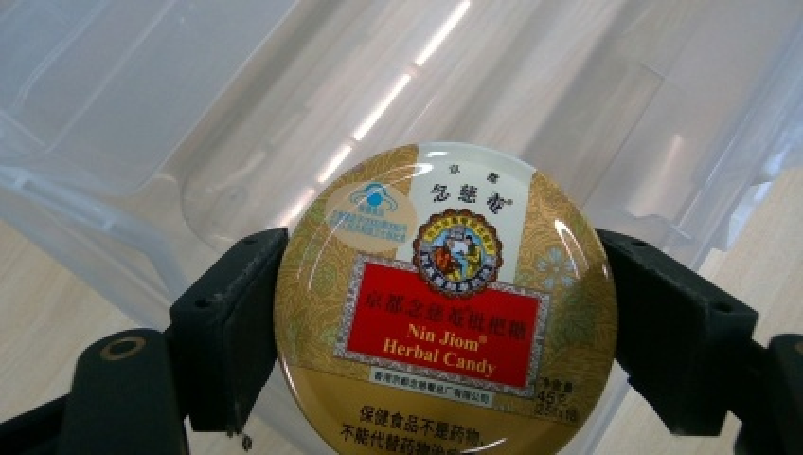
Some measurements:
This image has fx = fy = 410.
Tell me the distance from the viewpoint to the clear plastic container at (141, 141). 214 millimeters
